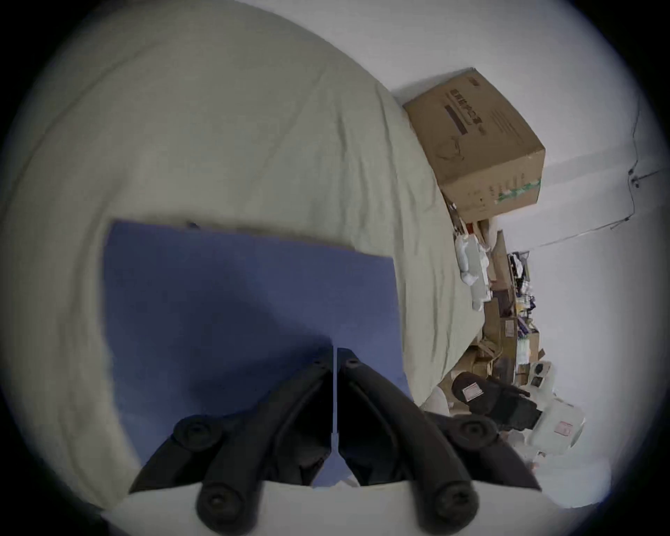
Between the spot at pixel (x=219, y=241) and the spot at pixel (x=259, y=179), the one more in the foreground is the spot at pixel (x=219, y=241).
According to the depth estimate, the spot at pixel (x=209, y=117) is 11.7 cm from the camera.
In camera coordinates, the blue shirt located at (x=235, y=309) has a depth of 10.3 cm.
